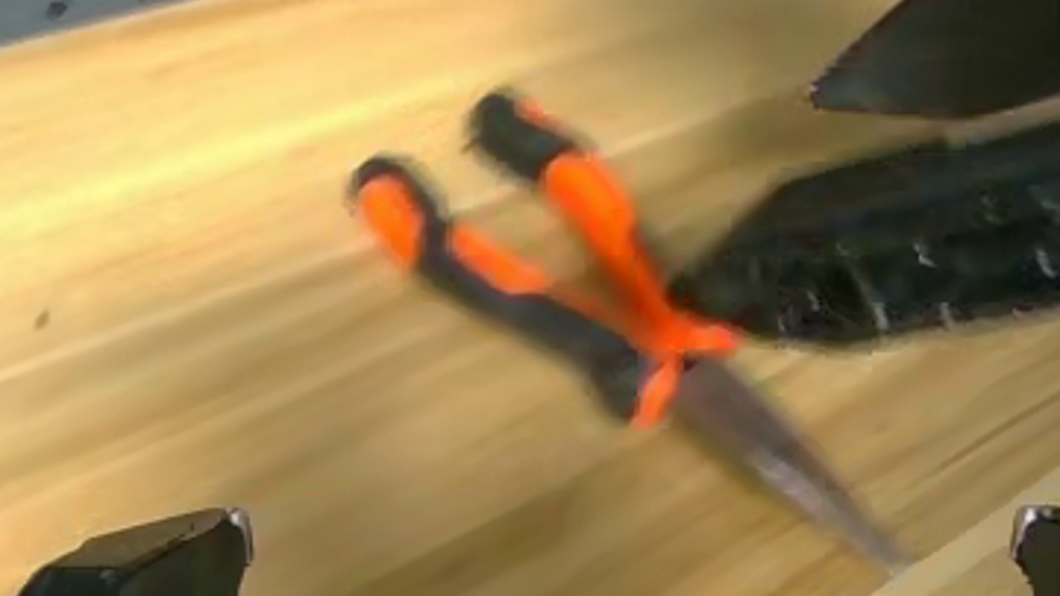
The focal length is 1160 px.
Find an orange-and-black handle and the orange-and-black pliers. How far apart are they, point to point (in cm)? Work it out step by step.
Orange-and-black handle: pixel (456, 259), depth ≈ 27.3 cm
Orange-and-black pliers: pixel (650, 356), depth ≈ 26.8 cm
Offset across the image ≈ 5.1 cm
Depth offset = 27.3 − 26.8 = 0.5 cm
Distance = √(offset across the image² + depth offset²) = √(5.1² + 0.5²) = 5.1 cm
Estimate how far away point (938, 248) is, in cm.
18.7
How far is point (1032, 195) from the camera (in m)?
0.167
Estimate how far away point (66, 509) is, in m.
0.233
